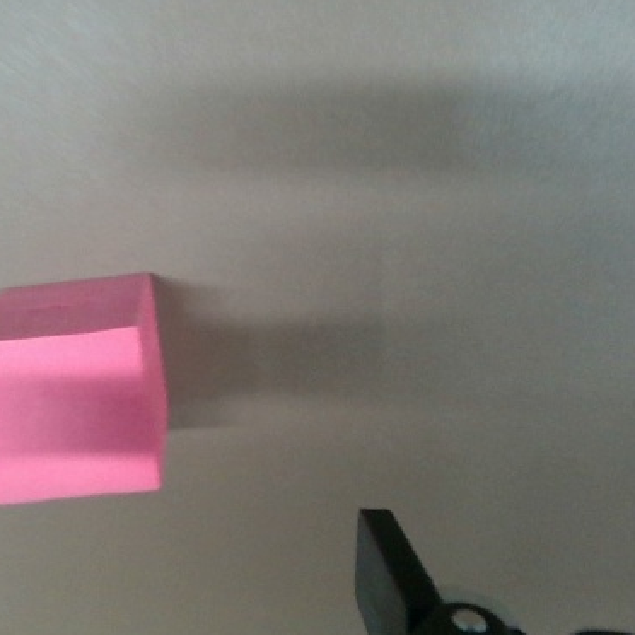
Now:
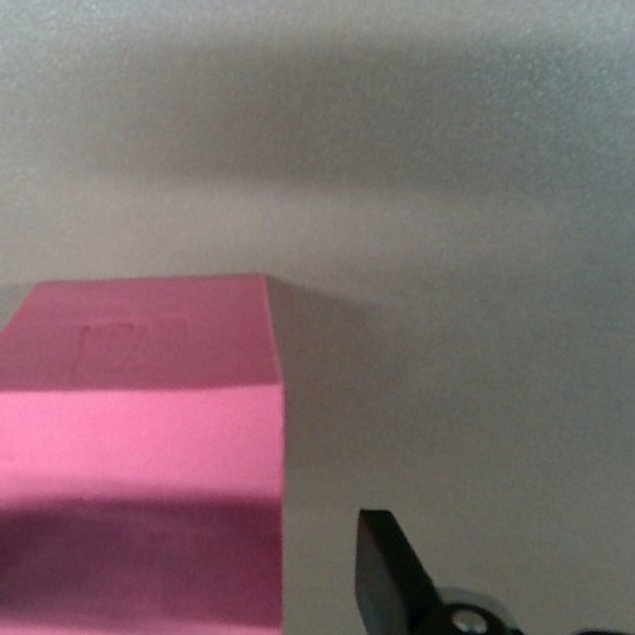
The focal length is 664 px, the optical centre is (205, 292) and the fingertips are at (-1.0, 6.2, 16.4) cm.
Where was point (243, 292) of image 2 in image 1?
[133, 284]
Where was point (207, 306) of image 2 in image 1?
[109, 293]
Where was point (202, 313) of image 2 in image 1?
[105, 297]
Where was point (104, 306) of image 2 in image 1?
[45, 298]
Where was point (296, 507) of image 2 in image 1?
[190, 428]
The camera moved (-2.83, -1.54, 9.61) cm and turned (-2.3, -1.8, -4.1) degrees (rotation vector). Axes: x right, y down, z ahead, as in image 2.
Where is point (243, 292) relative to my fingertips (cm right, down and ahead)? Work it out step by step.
Same point in image 1: (133, 284)
Lens distortion: small
Without the rotation = (133, 284) rotated by (2.3, 1.8, 4.1) degrees = (156, 253)
Parallax in x = 156 − 243 = -87 px
Pixels from centre = 156 − 205 = -49 px
Depth = (focal length × move right − pixels from centre × move ahead) / parallax = (664 × (-2.83) − (-49) × 9.61) / (-87) = (-1879.12 − (-470.89)) / (-87) = -1408.23 / (-87) = 16.2 cm
Right of the camera = (x − centre x) × depth / focal length = (243 − 205) × 16.2 / 664 = 0.9 cm
Down from the camera = (y − centre y) × depth / focal length = (292 − 292) × 16.2 / 664 = 0.0 cm
Offset = (right, down, depth) − fingertips = (0.9, 0.0, 16.2) − (-1.0, 6.2, 16.4) = (1.9, -6.2, -0.2) cm
If I closed now, would that point be between the fingertips? no
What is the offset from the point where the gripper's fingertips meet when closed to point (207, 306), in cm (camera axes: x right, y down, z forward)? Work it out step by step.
Same point in image 1: (109, 293)
Lens distortion: small
Without the rotation = (109, 293) rotated by (2.3, 1.8, 4.1) degrees = (131, 260)
Parallax in x = 131 − 207 = -76 px
Pixels from centre = 131 − 205 = -74 px
Depth = (focal length × move right − pixels from centre × move ahead) / parallax = (664 × (-2.83) − (-74) × 9.61) / (-76) = (-1879.12 − (-711.14)) / (-76) = -1167.98 / (-76) = 15.4 cm
Right of the camera = (x − centre x) × depth / focal length = (207 − 205) × 15.4 / 664 = 0.0 cm
Down from the camera = (y − centre y) × depth / focal length = (306 − 292) × 15.4 / 664 = 0.3 cm
Offset = (right, down, depth) − fingertips = (0.0, 0.3, 15.4) − (-1.0, 6.2, 16.4) = (1.0, -5.9, -1.0) cm
If I closed now, would that point be between the fingertips? no
